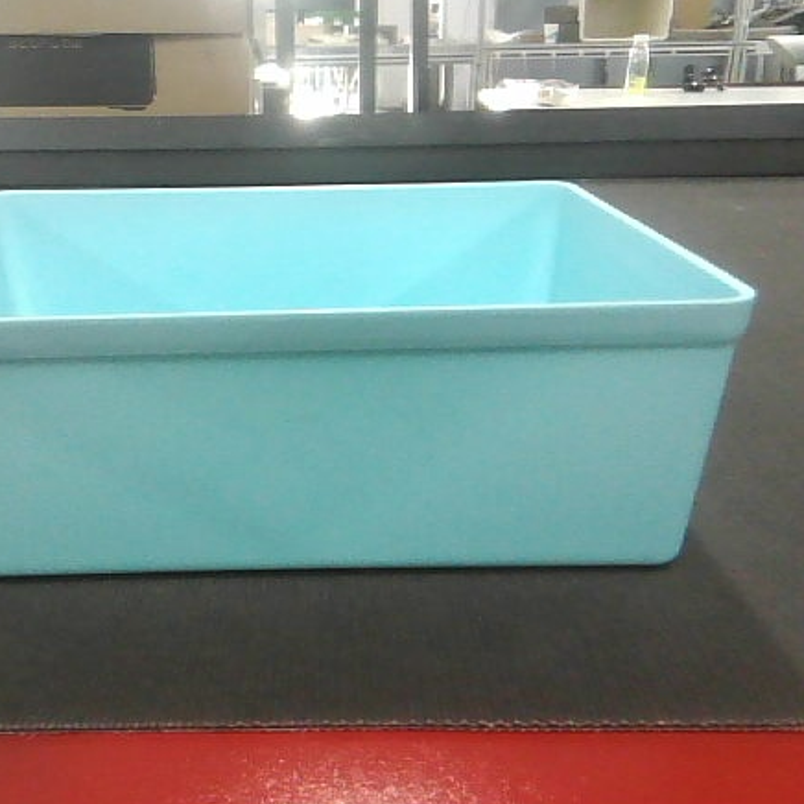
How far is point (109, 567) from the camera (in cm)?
32.5
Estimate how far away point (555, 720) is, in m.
0.258
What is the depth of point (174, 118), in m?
1.070
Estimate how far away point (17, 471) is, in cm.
30.9
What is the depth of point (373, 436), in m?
0.304
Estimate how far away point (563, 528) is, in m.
0.317
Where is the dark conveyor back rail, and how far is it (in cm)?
(707, 142), 104.1 cm
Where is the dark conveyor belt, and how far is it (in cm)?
(775, 611), 30.2 cm
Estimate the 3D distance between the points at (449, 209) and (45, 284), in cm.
23.1
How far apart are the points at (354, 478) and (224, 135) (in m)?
0.843
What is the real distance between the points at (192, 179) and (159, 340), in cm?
85.7
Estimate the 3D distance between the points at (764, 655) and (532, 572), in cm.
7.7
